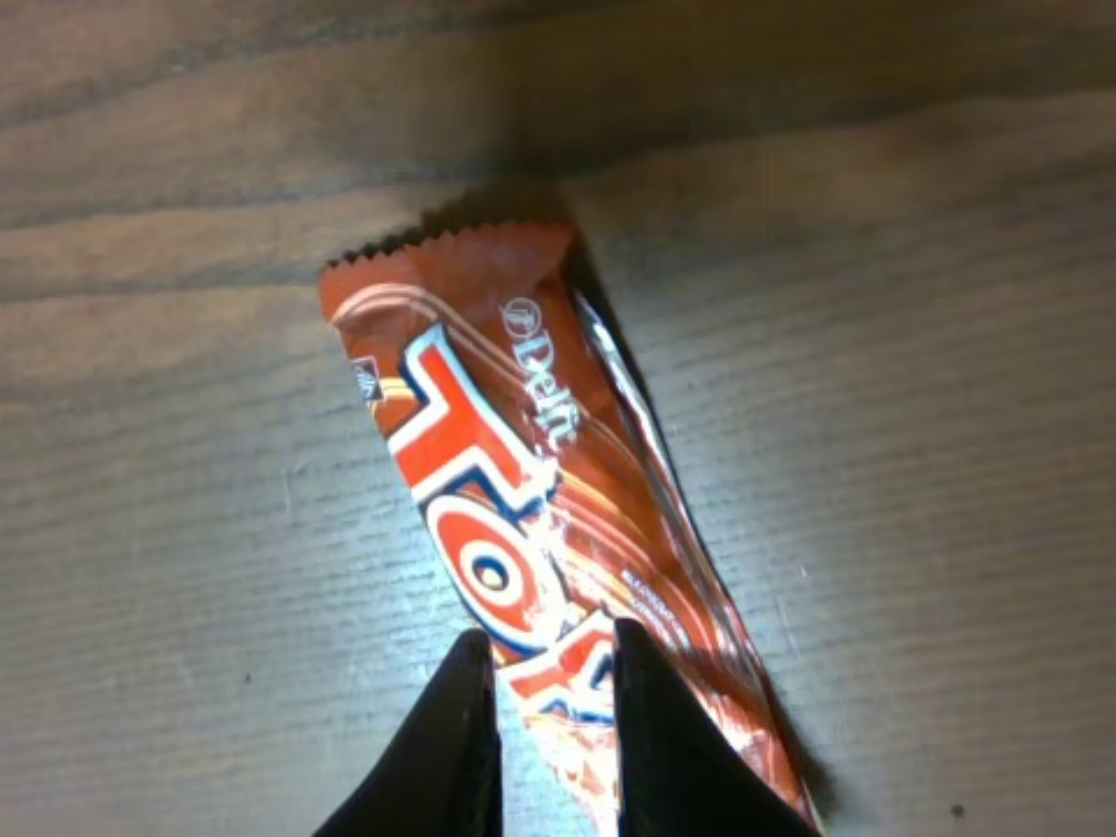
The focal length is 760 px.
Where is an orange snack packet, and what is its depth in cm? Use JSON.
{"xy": [496, 382], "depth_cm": 13.0}
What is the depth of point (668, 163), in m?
0.132
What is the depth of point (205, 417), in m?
0.153
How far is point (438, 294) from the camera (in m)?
0.129
